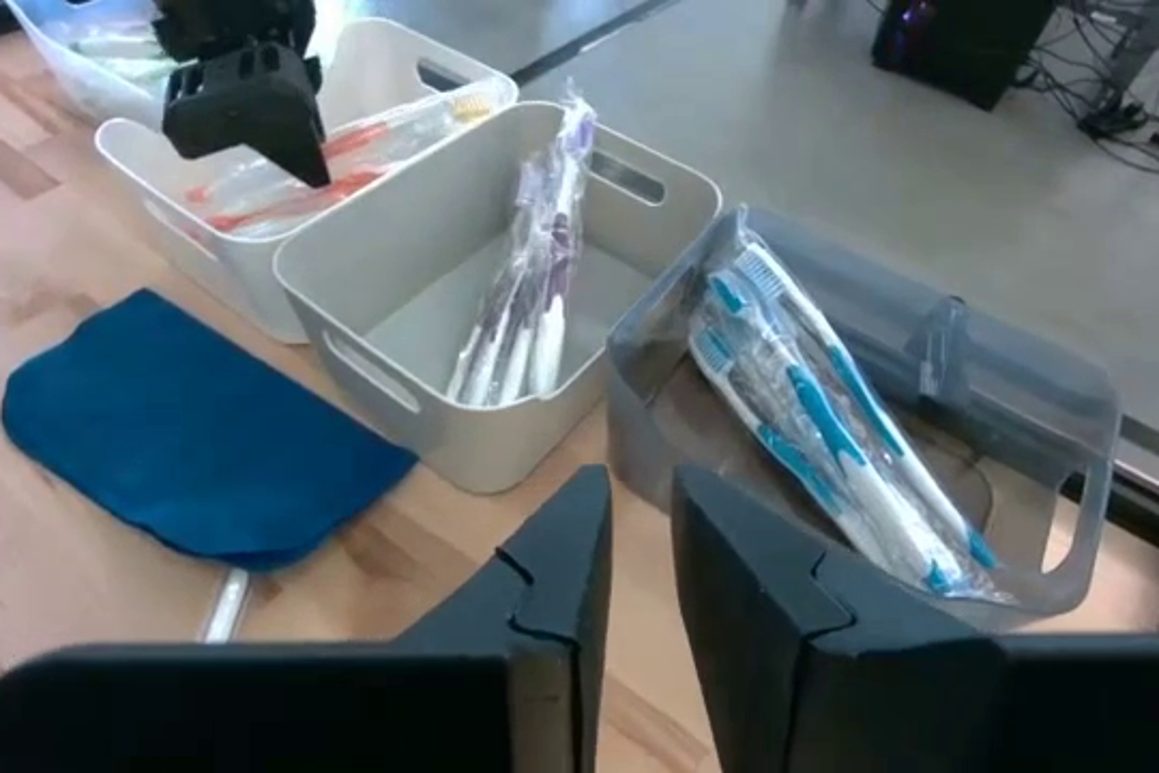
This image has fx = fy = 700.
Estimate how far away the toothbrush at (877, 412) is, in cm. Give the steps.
Physical size ≈ 18.0 cm
Opposite edges: (746, 248), (997, 561)
Size in the image = √((997 − 746)² + (561 − 248)²) = 401 px
Depth = focal length × physical size ÷ size in the image = 700 × 18.0 ÷ 401 = 31.4 cm
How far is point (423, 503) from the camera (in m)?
0.325
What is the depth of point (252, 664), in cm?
3.4
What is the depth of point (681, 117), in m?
2.148
